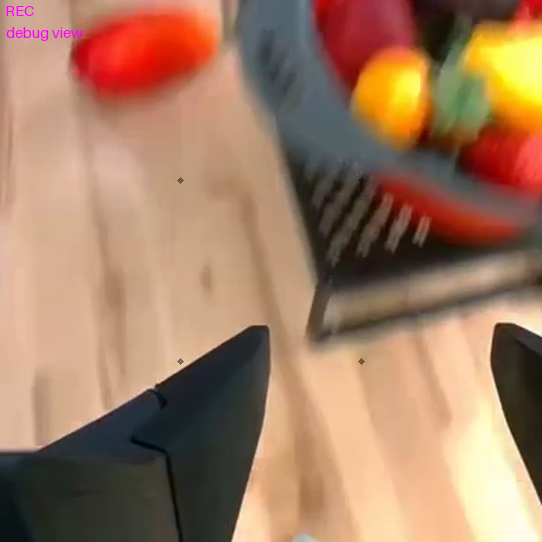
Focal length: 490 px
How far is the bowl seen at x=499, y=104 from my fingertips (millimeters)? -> 123mm
